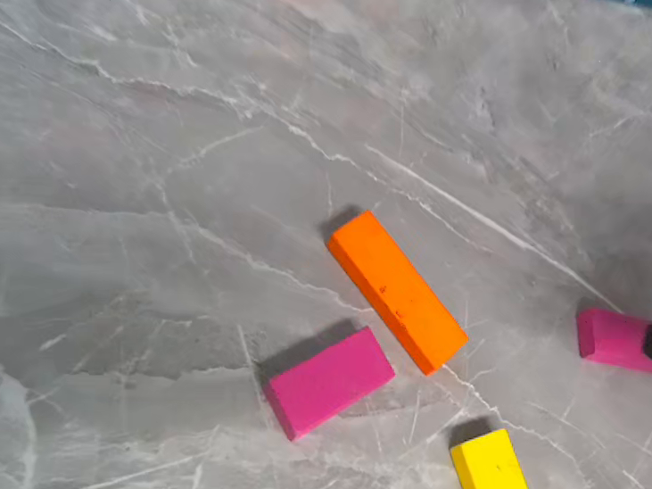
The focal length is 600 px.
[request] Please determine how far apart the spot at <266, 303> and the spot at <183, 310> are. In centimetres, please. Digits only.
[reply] 4.1
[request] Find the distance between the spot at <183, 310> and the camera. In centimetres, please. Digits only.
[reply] 30.2
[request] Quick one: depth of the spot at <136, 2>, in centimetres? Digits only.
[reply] 37.6
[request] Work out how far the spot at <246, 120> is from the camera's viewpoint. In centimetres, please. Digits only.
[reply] 36.2
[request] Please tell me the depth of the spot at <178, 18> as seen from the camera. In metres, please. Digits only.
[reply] 0.381
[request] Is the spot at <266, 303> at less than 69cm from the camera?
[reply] Yes
